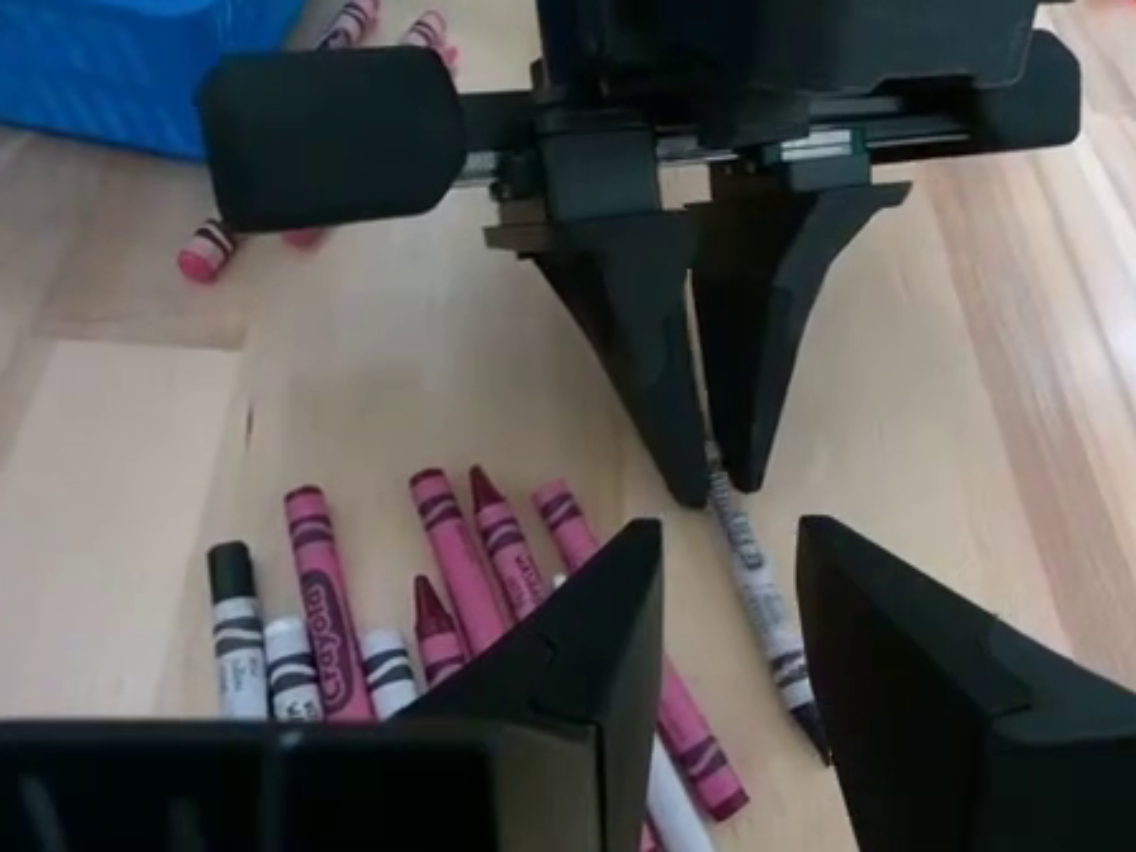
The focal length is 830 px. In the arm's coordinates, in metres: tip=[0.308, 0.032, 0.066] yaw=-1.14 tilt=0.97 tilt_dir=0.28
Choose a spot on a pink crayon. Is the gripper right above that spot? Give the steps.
Pink crayon: at (467, 579)
Where the gripper would land: (632, 700)
Gap right in the picture ~ -0.037 m
Gap up in the picture ~ 0.020 m
Picture right, in the arm's axes = (cos(yaw), sin(yaw)) = (cos(-1.14), sin(-1.14)) = (0.418, -0.909)
Picture up, in the arm's axes = (-sin(yaw), cos(yaw)) = (0.909, 0.418)
Move = gap right * picture right + gap up * picture up = -0.037 * (0.418, -0.909) + 0.020 * (0.909, 0.418) = (0.003, 0.042) m
New position = tip + move = (0.308, 0.032) + (0.003, 0.042) = (0.311, 0.074) m
Distance to move = sqrt(0.003**2 + 0.042**2) = 0.042 m
Lined up (within 0.02 m)? 0.042 >= 0.02, so no
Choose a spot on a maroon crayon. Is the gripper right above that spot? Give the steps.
Maroon crayon: at (445, 637)
Where the gripper would land: (632, 700)
Gap right in the picture ~ -0.040 m
Gap up in the picture ~ 0.009 m
Picture right, in the arm's axes = (cos(yaw), sin(yaw)) = (cos(-1.14), sin(-1.14)) = (0.418, -0.909)
Picture up, in the arm's axes = (-sin(yaw), cos(yaw)) = (0.909, 0.418)
Move = gap right * picture right + gap up * picture up = -0.040 * (0.418, -0.909) + 0.009 * (0.909, 0.418) = (-0.009, 0.040) m
New position = tip + move = (0.308, 0.032) + (-0.009, 0.040) = (0.299, 0.072) m
Distance to move = sqrt((-0.009)**2 + 0.040**2) = 0.041 m
Lined up (within 0.02 m)? 0.041 >= 0.02, so no
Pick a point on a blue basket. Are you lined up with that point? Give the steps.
Blue basket: at (72, 46)
Where the gripper would land: (632, 700)
Gap right in the picture ~ -0.142 m
Gap up in the picture ~ 0.128 m
Picture right, in the arm's axes = (cos(yaw), sin(yaw)) = (cos(-1.14), sin(-1.14)) = (0.418, -0.909)
Picture up, in the arm's axes = (-sin(yaw), cos(yaw)) = (0.909, 0.418)
Move = gap right * picture right + gap up * picture up = -0.142 * (0.418, -0.909) + 0.128 * (0.909, 0.418) = (0.057, 0.183) m
New position = tip + move = (0.308, 0.032) + (0.057, 0.183) = (0.365, 0.215) m
Distance to move = sqrt(0.057**2 + 0.183**2) = 0.192 m
Lined up (within 0.02 m)? 0.192 >= 0.02, so no
